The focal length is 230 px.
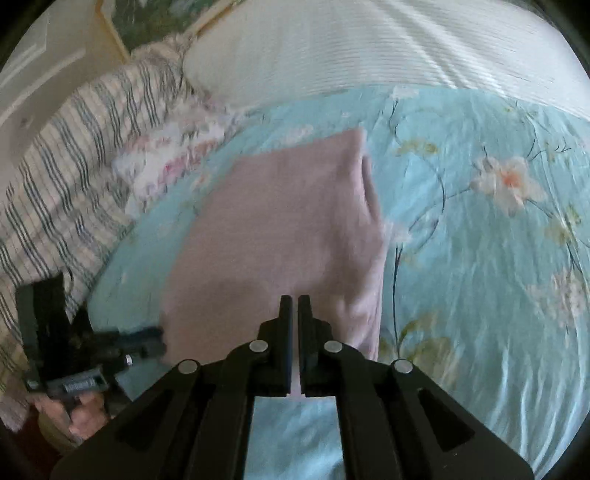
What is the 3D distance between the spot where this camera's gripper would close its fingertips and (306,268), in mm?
38

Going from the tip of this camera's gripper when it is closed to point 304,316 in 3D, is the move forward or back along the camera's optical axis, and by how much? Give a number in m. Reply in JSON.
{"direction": "back", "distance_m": 0.027}

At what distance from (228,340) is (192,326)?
4.2 cm

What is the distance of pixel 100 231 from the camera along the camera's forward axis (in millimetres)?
419

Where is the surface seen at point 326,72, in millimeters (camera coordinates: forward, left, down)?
(401, -79, -387)

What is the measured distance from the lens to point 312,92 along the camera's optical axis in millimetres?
459

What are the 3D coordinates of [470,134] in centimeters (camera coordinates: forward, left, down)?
(22.4, -26.1, -16.0)

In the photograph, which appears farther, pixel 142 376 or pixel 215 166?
pixel 215 166

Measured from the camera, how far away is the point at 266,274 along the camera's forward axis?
0.561 feet

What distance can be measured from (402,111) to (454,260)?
29.3 cm

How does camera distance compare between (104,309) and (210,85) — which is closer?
(104,309)

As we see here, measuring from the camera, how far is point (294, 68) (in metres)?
0.422

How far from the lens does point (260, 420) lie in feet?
0.425

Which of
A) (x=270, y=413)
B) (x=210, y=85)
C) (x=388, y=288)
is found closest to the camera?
(x=270, y=413)

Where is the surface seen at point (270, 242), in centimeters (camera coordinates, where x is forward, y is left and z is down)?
(18.9, 1.8, -0.2)

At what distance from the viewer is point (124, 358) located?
134mm

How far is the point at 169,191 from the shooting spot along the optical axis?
0.527 m

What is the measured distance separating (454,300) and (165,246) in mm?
412

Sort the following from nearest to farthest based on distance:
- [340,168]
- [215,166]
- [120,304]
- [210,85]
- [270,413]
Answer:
[270,413] < [340,168] < [120,304] < [215,166] < [210,85]

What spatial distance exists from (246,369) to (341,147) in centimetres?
22.8

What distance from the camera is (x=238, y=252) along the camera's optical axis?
0.646ft

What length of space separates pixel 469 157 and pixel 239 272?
309 mm

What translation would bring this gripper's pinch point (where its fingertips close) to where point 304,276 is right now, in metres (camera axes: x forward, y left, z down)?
(0.029, -0.008, -0.014)

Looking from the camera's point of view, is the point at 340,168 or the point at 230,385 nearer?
the point at 230,385

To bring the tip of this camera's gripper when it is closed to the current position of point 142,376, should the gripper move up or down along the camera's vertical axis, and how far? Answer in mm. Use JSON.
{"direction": "down", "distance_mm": 119}

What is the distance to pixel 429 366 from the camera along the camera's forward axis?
114mm

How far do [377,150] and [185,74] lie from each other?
703 millimetres
